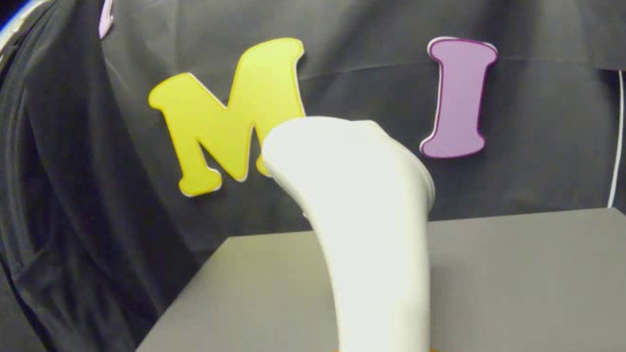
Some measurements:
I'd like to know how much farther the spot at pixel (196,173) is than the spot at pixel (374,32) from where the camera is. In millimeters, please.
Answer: 107 millimeters
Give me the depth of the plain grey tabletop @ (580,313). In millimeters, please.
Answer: 131 millimeters
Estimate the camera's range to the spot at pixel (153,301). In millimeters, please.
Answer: 271 millimeters
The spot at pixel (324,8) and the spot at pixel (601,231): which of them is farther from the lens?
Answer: the spot at pixel (324,8)
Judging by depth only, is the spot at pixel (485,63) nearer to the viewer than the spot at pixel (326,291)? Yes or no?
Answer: no
